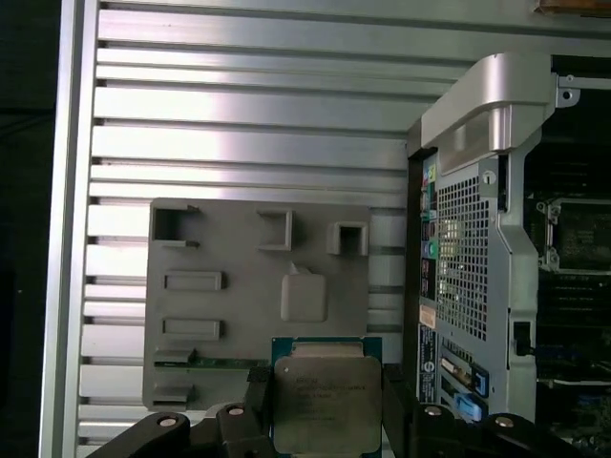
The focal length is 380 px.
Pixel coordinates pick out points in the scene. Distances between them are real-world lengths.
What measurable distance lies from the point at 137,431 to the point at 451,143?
292 mm

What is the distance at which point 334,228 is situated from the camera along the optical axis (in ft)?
1.128

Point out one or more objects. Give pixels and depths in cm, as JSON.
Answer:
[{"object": "cpu", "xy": [326, 402], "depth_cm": 14.8}]

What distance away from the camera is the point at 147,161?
383 millimetres

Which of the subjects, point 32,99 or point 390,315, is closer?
point 390,315

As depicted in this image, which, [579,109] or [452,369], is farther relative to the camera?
[452,369]

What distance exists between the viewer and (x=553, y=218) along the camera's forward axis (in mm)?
370

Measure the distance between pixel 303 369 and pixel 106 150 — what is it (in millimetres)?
334

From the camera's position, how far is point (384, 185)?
0.390 metres

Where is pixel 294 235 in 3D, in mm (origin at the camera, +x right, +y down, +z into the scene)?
(-9, 2, 378)

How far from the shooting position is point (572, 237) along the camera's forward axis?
0.371m

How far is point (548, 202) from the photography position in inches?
14.61

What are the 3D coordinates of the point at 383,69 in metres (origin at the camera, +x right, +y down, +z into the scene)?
(0.083, -0.170, 0.392)

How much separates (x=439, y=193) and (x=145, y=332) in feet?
1.005

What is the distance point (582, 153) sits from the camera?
1.227 ft

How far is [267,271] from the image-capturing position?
0.376 meters

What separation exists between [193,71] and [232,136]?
7.9cm

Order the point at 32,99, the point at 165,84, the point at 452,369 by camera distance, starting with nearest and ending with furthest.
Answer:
the point at 452,369 → the point at 165,84 → the point at 32,99
